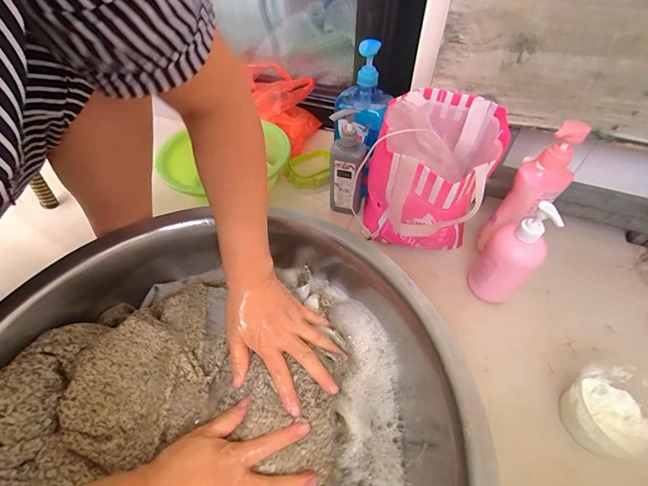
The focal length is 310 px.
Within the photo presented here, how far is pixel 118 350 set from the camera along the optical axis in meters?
0.37

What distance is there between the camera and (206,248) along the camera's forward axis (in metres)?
0.57

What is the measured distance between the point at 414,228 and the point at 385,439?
11.31 inches

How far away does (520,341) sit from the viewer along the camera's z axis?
48.6cm

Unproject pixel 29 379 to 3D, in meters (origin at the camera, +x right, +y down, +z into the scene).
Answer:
(-0.313, 0.146, 0.333)

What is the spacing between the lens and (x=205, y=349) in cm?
40.5

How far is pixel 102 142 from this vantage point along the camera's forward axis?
0.34 meters

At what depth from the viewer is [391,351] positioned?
0.42 meters

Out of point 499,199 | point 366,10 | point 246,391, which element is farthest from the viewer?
point 366,10

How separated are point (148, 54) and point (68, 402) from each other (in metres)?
0.36

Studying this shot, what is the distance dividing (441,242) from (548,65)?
286 millimetres

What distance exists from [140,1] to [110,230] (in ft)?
1.08

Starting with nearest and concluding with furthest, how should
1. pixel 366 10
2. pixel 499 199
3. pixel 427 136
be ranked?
pixel 427 136 < pixel 499 199 < pixel 366 10

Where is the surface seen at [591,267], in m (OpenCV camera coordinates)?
(0.494, 0.045, 0.579)

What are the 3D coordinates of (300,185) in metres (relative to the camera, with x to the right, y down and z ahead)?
(-0.054, -0.132, 0.723)

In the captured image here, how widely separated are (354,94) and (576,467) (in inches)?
24.87

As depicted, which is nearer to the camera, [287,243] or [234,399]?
[234,399]

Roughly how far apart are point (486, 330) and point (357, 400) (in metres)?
0.26

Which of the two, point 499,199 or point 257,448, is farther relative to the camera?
point 499,199

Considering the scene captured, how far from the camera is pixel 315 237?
47.2 centimetres

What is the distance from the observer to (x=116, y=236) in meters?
0.43

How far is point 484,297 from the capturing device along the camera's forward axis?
0.51m

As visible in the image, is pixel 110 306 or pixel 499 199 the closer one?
pixel 110 306
